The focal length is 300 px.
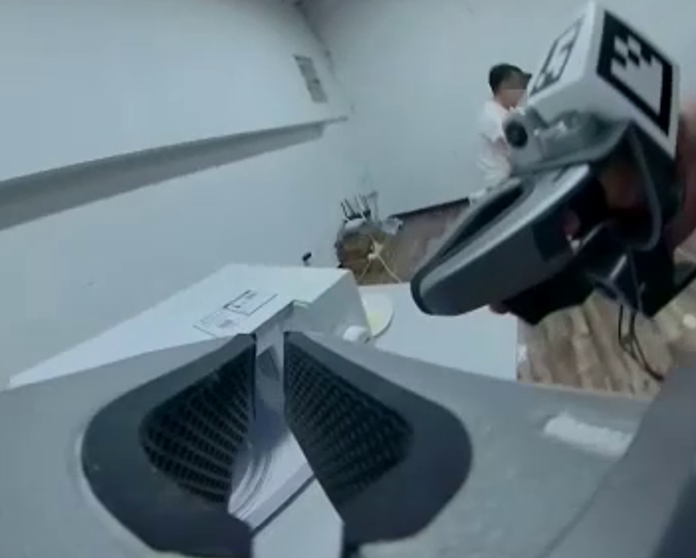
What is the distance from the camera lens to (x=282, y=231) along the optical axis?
2202 millimetres

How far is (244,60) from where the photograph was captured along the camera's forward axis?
173.9 centimetres

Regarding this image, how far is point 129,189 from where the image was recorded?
3.760ft

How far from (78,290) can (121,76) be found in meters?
1.049

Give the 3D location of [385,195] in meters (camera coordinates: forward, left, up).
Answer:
(3.698, -0.493, 1.013)

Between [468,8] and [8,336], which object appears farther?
[468,8]

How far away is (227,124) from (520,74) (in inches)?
79.22

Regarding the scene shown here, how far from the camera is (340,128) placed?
315.0cm

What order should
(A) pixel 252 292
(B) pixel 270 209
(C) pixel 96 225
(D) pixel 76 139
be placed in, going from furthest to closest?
(B) pixel 270 209 > (C) pixel 96 225 > (D) pixel 76 139 > (A) pixel 252 292

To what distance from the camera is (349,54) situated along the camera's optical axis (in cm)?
291.5

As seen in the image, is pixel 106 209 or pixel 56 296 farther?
pixel 106 209

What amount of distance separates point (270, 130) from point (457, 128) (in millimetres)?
2171

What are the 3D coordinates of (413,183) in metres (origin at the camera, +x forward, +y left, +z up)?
(3.525, -0.815, 1.101)

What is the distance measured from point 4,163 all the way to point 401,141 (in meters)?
3.547

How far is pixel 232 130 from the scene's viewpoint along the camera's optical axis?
1.623 m

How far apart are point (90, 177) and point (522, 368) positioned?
2128mm

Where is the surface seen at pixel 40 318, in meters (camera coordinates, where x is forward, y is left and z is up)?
(0.819, 1.146, -0.249)

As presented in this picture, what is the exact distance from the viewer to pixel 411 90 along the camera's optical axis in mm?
2973

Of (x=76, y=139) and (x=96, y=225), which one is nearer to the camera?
(x=76, y=139)

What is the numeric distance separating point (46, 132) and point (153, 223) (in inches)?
26.44

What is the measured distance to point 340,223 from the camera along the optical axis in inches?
118.64

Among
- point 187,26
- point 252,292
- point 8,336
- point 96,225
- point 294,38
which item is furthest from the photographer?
point 294,38

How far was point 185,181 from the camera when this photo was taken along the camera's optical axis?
144.4cm
